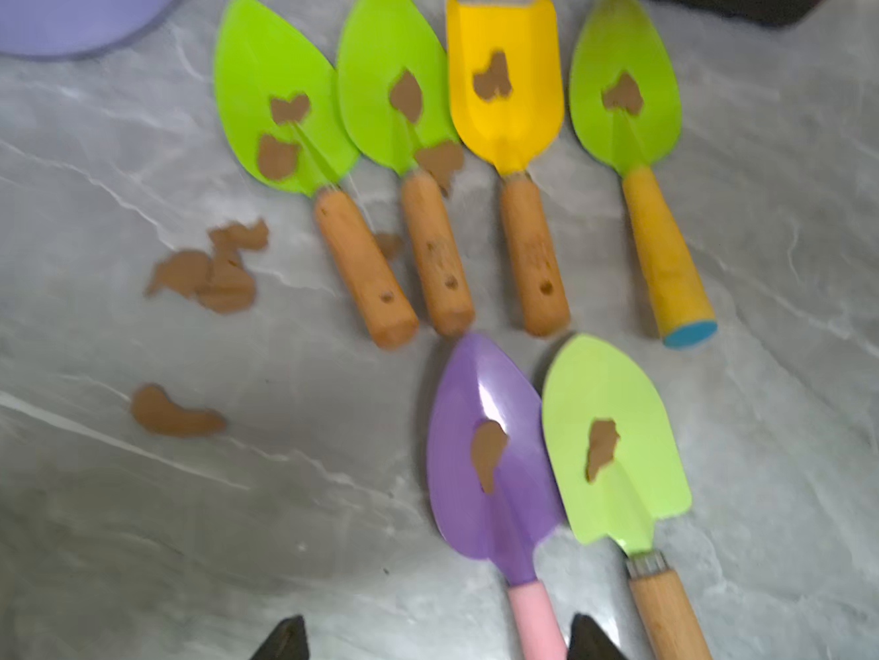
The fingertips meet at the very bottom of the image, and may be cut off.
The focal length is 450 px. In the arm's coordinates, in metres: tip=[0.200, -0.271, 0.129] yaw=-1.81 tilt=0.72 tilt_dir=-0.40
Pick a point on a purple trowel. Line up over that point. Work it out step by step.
Purple trowel: at (493, 490)
Where the gripper would land: (399, 572)
Offset right in the image ≈ 0.046 m
Offset up in the image ≈ 0.036 m
Image right, in the arm's axes = (cos(yaw), sin(yaw)) = (cos(-1.81), sin(-1.81)) = (-0.237, -0.972)
Image up, in the arm's axes = (-sin(yaw), cos(yaw)) = (0.972, -0.237)
Move = offset right · image right + offset up · image up = 0.046 · (-0.237, -0.972) + 0.036 · (0.972, -0.237) = (0.024, -0.053) m
Target = tip + move = (0.200, -0.271) + (0.024, -0.053) = (0.224, -0.324) m
Distance to move = √(0.024² + (-0.053)²) = 0.058 m
Lined up before the move (within 0.02 m)? 0.058 ≥ 0.02, so no
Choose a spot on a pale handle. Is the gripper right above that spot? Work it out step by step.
Pale handle: at (382, 305)
Where the gripper would land: (399, 572)
Offset right in the image ≈ -0.012 m
Offset up in the image ≈ 0.109 m
Image right, in the arm's axes = (cos(yaw), sin(yaw)) = (cos(-1.81), sin(-1.81)) = (-0.237, -0.972)
Image up, in the arm's axes = (-sin(yaw), cos(yaw)) = (0.972, -0.237)
Move = offset right · image right + offset up · image up = -0.012 · (-0.237, -0.972) + 0.109 · (0.972, -0.237) = (0.109, -0.014) m
Target = tip + move = (0.200, -0.271) + (0.109, -0.014) = (0.309, -0.285) m
Distance to move = √(0.109² + (-0.014)²) = 0.110 m
Lined up (within 0.02 m)? 0.110 ≥ 0.02, so no
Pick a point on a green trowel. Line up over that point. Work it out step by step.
Green trowel: at (607, 429)
Where the gripper would land: (399, 572)
Offset right in the image ≈ 0.108 m
Offset up in the image ≈ 0.065 m
Image right, in the arm's axes = (cos(yaw), sin(yaw)) = (cos(-1.81), sin(-1.81)) = (-0.237, -0.972)
Image up, in the arm's axes = (-sin(yaw), cos(yaw)) = (0.972, -0.237)
Move = offset right · image right + offset up · image up = 0.108 · (-0.237, -0.972) + 0.065 · (0.972, -0.237) = (0.038, -0.120) m
Target = tip + move = (0.200, -0.271) + (0.038, -0.120) = (0.238, -0.391) m
Distance to move = √(0.038² + (-0.120)²) = 0.126 m
Lined up before the move (within 0.02 m)? 0.126 ≥ 0.02, so no
